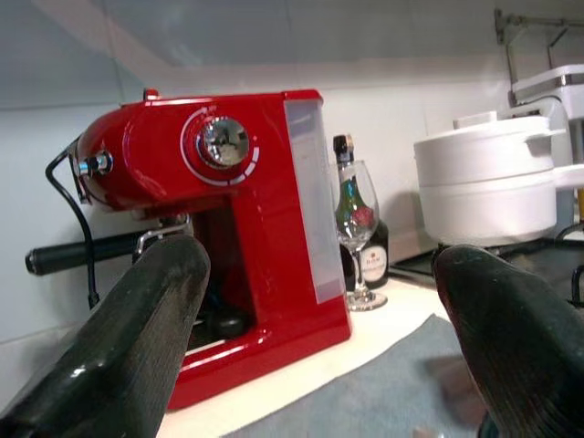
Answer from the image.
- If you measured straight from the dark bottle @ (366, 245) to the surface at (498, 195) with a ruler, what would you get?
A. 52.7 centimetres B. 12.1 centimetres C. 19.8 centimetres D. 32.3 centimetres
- C. 19.8 centimetres
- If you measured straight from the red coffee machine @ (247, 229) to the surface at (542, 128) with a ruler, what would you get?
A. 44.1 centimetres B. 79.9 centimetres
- A. 44.1 centimetres
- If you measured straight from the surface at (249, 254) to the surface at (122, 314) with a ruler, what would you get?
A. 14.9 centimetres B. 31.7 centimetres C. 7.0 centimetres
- B. 31.7 centimetres
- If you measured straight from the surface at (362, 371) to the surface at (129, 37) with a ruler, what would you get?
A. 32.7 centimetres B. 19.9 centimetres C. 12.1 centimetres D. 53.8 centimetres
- D. 53.8 centimetres
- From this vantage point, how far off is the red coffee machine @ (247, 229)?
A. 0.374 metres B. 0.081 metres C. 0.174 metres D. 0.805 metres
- A. 0.374 metres
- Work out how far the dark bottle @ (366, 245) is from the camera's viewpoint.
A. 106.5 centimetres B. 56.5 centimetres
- B. 56.5 centimetres
